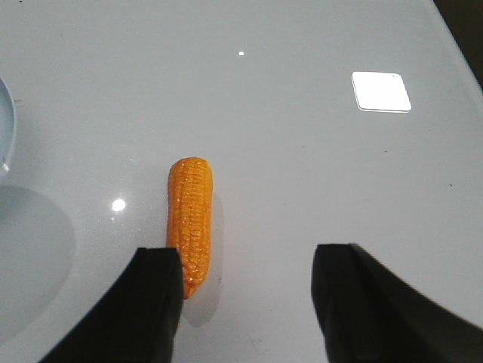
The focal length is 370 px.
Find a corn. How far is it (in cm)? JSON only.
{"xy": [190, 181], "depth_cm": 34.9}
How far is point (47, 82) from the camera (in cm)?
47.5
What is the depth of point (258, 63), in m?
0.523
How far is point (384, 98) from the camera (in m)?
0.498
